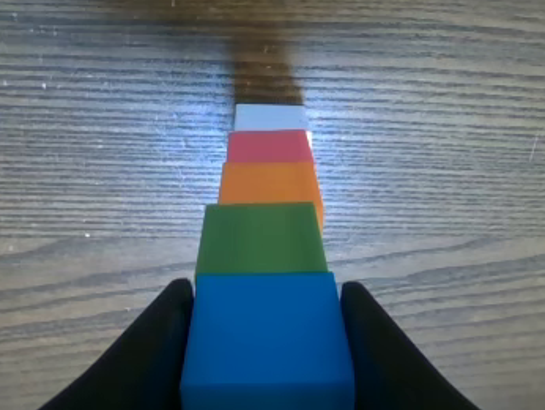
Euclidean distance to the blue cube at (x=268, y=352) from fingertips (centimetres) = 2.2
